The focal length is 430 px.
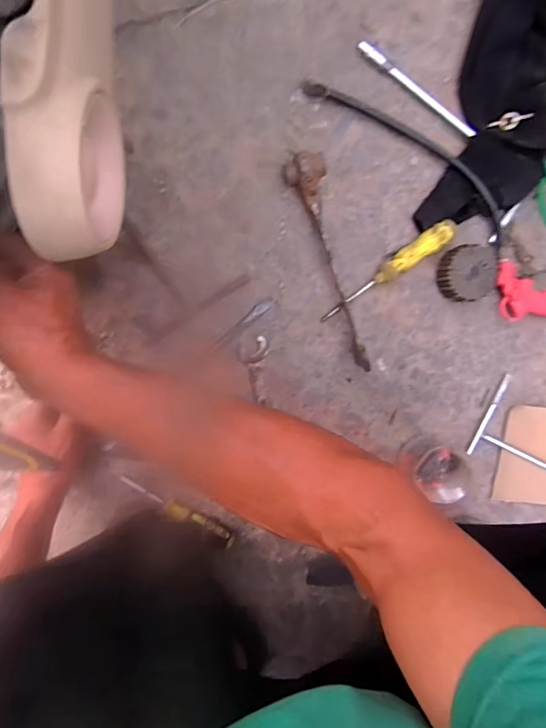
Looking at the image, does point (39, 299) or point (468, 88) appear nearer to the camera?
point (39, 299)

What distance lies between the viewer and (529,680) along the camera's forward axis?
18.4cm

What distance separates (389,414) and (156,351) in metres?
0.329

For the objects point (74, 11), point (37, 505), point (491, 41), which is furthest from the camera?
point (491, 41)

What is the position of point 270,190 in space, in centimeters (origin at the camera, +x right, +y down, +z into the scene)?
(-0.3, -22.1, 54.8)

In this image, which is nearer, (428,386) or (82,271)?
(82,271)

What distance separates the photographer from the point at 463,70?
21.67 inches

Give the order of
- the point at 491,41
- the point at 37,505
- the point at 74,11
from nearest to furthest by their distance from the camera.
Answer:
the point at 74,11 → the point at 37,505 → the point at 491,41

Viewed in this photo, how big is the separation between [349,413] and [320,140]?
1.183 ft

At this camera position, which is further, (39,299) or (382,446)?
(382,446)

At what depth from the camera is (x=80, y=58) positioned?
0.882 ft

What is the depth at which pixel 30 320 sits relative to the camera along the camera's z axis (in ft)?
0.939

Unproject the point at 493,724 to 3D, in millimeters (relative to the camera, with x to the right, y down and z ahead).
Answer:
(93, 152, 180)

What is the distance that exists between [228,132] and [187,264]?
0.174m

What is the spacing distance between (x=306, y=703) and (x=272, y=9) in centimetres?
69.5

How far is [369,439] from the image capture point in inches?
23.59

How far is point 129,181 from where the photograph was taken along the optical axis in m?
0.540

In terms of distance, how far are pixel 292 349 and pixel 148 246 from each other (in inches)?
8.92

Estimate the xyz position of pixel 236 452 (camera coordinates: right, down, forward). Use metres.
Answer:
(-0.047, 0.115, 0.561)

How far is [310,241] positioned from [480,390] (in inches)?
12.36

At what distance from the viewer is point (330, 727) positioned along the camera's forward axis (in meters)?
0.248

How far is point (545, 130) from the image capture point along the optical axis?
548mm

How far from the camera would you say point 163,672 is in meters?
0.524
